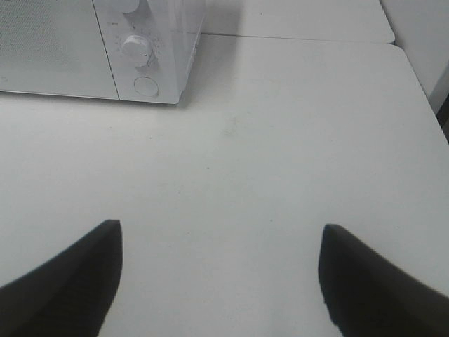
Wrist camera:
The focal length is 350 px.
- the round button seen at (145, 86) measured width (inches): 1.4
